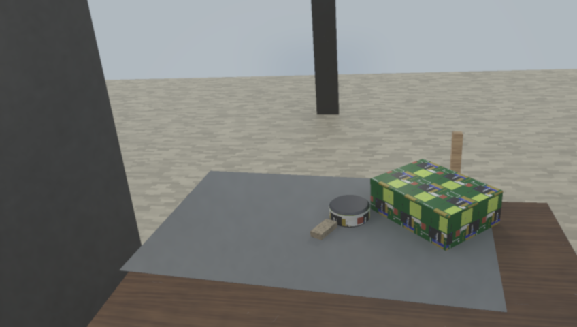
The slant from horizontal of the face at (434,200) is 0 degrees.
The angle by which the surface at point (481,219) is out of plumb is 0 degrees.
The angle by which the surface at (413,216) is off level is 90 degrees.
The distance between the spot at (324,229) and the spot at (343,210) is 58 millimetres.
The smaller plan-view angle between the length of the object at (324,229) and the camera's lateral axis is 53 degrees.
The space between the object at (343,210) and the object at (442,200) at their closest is 16 millimetres.
